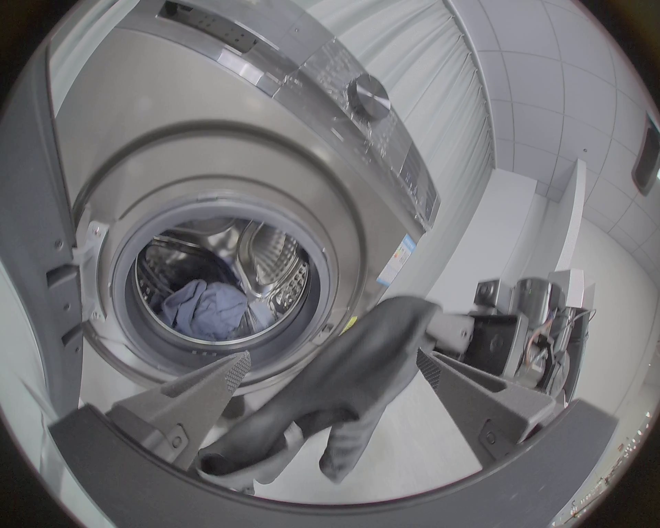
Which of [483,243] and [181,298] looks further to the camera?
[483,243]

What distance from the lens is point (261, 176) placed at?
0.170m

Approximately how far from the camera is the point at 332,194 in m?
0.221

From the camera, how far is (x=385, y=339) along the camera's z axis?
12.7 centimetres

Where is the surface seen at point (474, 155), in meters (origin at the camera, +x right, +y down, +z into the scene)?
(1.616, -1.201, 1.454)

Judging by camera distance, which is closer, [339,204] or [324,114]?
[324,114]

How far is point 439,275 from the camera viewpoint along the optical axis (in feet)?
7.410

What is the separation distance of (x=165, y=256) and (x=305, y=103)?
497 mm

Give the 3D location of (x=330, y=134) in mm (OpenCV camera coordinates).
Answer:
(2, -142, 171)

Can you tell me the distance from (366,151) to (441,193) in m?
1.583

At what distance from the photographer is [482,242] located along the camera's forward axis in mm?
1953

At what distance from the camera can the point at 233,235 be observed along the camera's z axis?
43.2 cm

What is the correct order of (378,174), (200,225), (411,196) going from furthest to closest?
(200,225) → (411,196) → (378,174)

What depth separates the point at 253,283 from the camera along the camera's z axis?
55.2 centimetres

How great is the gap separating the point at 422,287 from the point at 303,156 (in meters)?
2.281

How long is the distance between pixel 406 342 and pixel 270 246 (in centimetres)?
49.1

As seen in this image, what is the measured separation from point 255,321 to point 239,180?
0.436m

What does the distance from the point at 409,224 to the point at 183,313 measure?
1.640 ft

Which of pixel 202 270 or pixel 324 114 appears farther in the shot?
pixel 202 270

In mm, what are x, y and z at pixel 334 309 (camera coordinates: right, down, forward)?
(9, 90, 340)

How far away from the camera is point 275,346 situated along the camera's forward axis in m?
0.337

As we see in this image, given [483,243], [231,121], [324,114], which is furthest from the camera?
[483,243]

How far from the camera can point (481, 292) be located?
0.471ft
